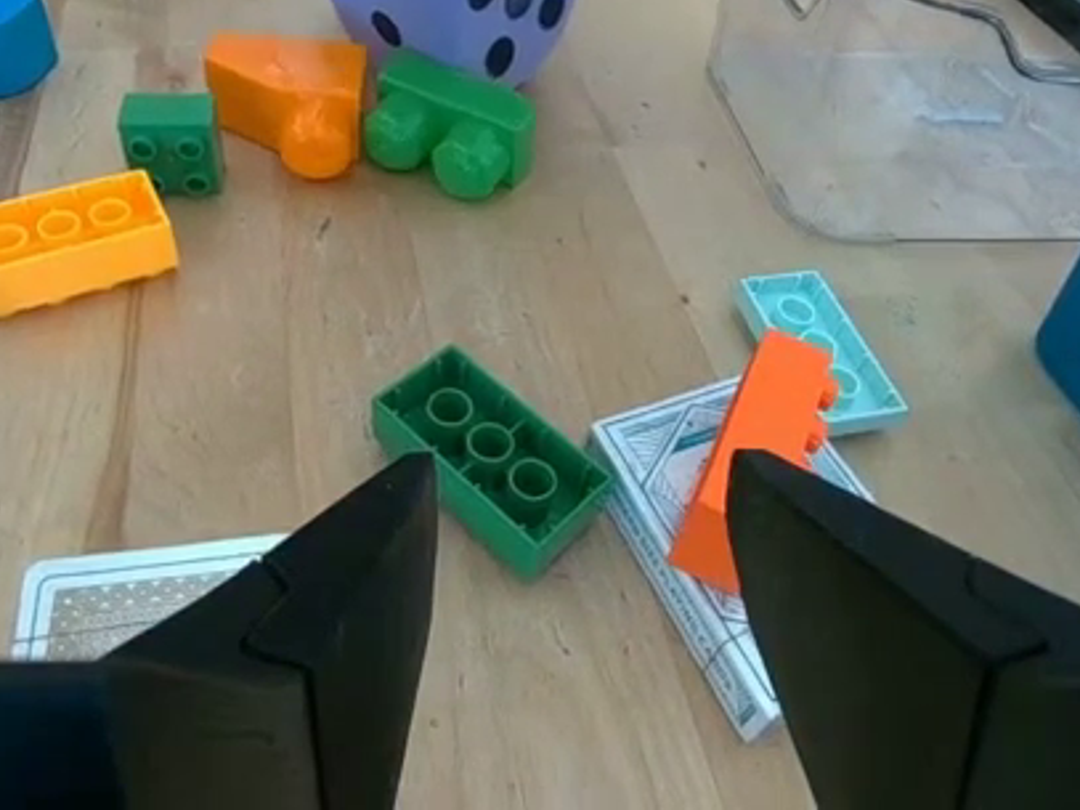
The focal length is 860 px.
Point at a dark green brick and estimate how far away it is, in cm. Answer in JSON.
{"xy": [165, 123], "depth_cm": 29.8}
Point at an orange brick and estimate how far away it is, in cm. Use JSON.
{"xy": [285, 81], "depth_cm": 32.4}
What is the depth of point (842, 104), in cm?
30.7
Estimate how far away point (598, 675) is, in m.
0.219
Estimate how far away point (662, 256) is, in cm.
32.8
